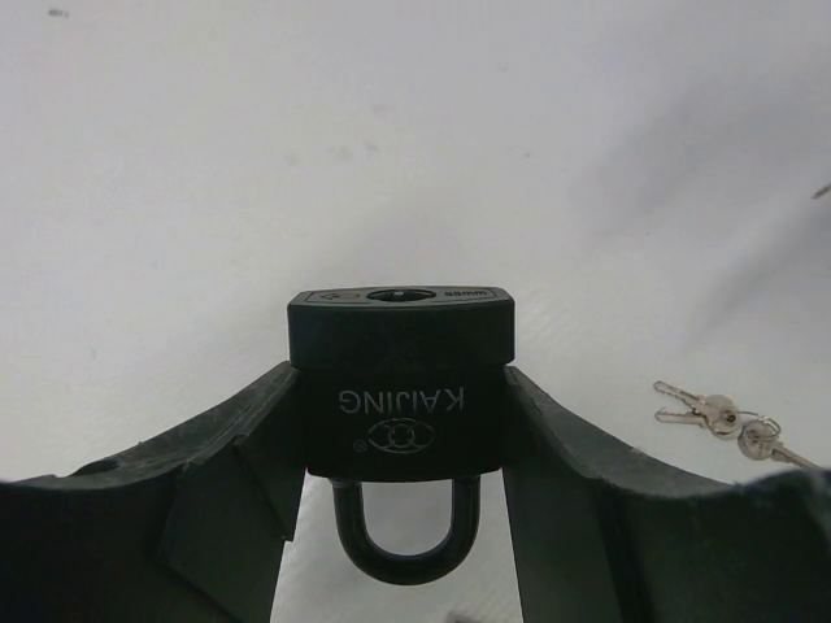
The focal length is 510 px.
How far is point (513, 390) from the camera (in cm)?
12.0
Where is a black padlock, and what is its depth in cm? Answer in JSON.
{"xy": [403, 388], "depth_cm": 12.3}
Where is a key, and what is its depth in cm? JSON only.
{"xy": [760, 444], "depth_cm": 25.1}
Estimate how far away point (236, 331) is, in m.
0.246
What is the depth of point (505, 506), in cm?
22.8
